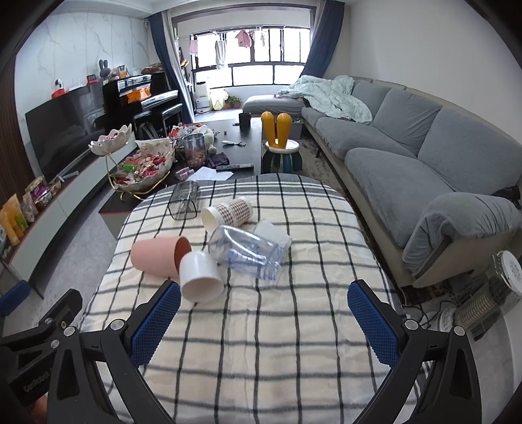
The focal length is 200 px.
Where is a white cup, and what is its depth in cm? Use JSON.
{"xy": [202, 284], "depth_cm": 27.8}
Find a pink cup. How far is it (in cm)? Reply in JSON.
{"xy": [160, 255], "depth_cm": 29.6}
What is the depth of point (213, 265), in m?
0.300
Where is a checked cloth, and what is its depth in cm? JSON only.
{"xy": [285, 352], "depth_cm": 24.1}
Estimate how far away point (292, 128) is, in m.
2.127
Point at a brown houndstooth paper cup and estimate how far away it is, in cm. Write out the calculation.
Position in the image: (234, 212)
Edges: (202, 222), (252, 208)
Span in pixels = √((252 − 202)² + (222 − 208)²) = 52 px
Real span ≈ 10.8 cm
Distance from the camera = focal length × real span / span in pixels = 200 × 10.8 / 52 = 41.5 cm
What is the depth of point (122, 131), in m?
0.525
